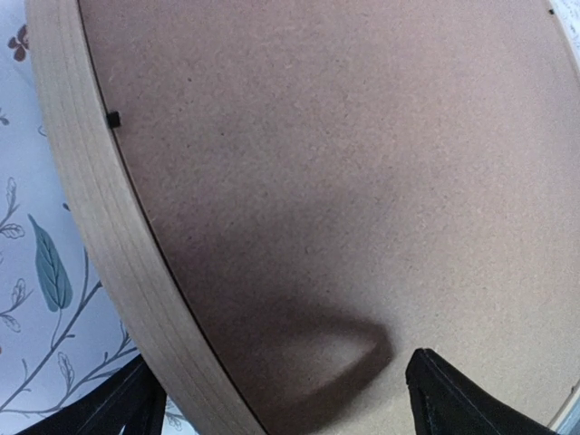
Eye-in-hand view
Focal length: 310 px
Distance from camera to the spot at (306, 385): does it exceed 2 inches?
[A] No
[B] Yes
[B]
How far back from the lens is the spot at (210, 29)?
[A] 1.7 inches
[B] 3.4 inches
[C] 2.4 inches
[B]
Which is closest to the camera between the spot at (192, 372) and the spot at (381, 237)?
[A] the spot at (192, 372)
[B] the spot at (381, 237)
[A]
What's the spatial distance between the spot at (121, 164) and the spot at (381, 237)?
[A] 5.4 inches
[B] 3.3 inches
[B]
What's the depth to the spot at (76, 258)?
[A] 3.5 inches
[B] 2.1 inches
[C] 5.9 inches
[D] 9.8 inches
[A]
